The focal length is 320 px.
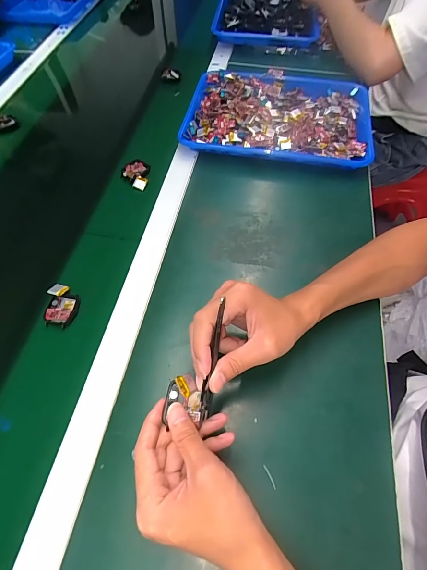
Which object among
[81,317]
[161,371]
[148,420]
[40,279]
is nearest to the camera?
[148,420]

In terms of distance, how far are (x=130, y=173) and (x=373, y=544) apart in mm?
567

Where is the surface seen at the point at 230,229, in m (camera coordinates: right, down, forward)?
(0.025, -0.083, 0.483)

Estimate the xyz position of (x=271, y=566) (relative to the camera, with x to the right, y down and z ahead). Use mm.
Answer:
(41, 200, 226)

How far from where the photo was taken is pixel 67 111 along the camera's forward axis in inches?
85.13

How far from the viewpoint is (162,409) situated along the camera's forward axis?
294 millimetres

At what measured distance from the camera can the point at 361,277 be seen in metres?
0.367

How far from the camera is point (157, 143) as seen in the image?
0.849m

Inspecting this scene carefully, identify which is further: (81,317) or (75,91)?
(75,91)

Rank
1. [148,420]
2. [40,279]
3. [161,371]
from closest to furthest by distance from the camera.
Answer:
[148,420] < [161,371] < [40,279]

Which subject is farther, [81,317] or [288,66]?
[288,66]

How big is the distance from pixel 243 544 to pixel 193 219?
39.2 centimetres

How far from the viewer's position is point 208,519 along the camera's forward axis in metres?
0.232

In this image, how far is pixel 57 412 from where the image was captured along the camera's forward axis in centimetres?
36.8

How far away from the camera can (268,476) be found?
1.040ft

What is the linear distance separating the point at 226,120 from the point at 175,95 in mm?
221

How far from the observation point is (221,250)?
463 mm

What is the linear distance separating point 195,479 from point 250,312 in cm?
14.2

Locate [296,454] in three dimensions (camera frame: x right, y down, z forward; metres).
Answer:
(0.085, 0.173, 0.326)

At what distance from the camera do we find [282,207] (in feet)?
1.662

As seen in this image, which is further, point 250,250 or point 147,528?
point 250,250

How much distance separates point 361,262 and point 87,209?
146.2 cm

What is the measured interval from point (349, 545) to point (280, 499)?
6.7cm
